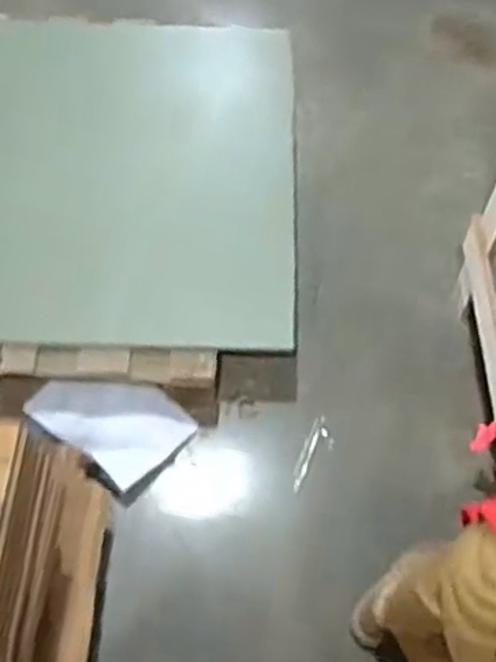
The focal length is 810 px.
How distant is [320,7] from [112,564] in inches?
63.28

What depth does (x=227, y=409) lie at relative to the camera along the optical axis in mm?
1668

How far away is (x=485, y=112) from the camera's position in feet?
6.685

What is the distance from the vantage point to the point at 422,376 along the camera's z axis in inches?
69.31

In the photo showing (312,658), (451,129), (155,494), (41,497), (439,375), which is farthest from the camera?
(451,129)

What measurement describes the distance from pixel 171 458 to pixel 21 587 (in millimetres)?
572

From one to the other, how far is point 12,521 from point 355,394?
0.889 meters

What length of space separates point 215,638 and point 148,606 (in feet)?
0.425

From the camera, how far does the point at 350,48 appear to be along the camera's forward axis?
2.187 metres

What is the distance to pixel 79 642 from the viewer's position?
1.343 meters

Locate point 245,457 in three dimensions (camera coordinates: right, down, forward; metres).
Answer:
(-0.005, 0.260, 1.660)

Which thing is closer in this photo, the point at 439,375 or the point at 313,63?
the point at 439,375

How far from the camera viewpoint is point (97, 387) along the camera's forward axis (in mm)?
1617

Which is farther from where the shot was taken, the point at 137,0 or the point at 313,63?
the point at 137,0

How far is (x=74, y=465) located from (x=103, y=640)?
0.316 m

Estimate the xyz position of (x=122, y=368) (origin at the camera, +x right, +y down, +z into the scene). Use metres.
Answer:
(-0.248, 0.075, 1.611)

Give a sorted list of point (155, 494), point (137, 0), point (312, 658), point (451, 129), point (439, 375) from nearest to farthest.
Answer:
point (312, 658)
point (155, 494)
point (439, 375)
point (451, 129)
point (137, 0)

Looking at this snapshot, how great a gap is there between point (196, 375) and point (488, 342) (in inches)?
22.16

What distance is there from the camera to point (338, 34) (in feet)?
7.303

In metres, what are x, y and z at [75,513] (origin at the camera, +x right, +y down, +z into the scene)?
(-0.299, 0.318, 1.414)

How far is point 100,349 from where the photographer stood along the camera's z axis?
5.277ft

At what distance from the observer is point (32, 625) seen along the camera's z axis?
3.614 feet

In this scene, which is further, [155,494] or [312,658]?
[155,494]
